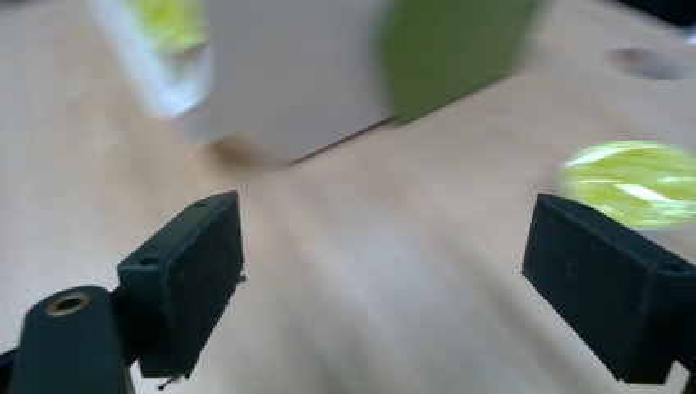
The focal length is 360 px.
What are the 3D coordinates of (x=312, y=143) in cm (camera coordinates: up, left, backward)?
(2.9, 1.9, -19.6)

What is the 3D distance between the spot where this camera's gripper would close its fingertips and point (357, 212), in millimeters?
70

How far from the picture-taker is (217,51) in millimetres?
127

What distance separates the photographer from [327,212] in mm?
181

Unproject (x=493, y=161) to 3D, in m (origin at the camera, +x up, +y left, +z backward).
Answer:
(0.021, -0.087, -0.212)

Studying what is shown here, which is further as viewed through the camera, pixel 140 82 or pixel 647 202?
pixel 140 82

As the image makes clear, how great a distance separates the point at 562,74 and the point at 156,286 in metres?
0.316

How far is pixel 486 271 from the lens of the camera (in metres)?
0.166

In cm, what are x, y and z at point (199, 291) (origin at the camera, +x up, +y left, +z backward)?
(-1.9, 3.0, -7.2)

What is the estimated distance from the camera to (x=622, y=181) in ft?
0.622

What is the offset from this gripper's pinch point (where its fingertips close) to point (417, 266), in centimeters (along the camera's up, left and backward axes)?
(-2.6, -2.4, -5.3)

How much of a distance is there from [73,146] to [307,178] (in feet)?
0.433

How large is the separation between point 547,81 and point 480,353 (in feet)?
0.723

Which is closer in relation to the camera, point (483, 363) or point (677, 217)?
point (483, 363)

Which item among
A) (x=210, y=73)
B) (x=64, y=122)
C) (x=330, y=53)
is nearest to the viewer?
(x=210, y=73)

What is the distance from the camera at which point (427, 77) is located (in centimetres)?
20.5

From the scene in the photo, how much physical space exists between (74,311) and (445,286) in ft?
0.451

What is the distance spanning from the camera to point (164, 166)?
19.2cm

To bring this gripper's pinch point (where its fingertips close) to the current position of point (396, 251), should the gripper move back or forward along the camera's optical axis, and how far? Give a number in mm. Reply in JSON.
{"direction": "forward", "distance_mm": 57}

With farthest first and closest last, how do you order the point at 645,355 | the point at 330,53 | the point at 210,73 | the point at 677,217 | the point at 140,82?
the point at 140,82, the point at 677,217, the point at 330,53, the point at 210,73, the point at 645,355

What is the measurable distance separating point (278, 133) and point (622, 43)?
33.2 cm

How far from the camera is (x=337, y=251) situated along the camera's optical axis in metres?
0.167

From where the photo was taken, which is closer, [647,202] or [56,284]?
[56,284]

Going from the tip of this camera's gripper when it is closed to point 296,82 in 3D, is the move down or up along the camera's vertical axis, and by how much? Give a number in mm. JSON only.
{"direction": "up", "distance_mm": 57}

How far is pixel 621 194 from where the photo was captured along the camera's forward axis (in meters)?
0.186

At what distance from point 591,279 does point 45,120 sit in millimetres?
271

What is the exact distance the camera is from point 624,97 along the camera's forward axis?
264 mm
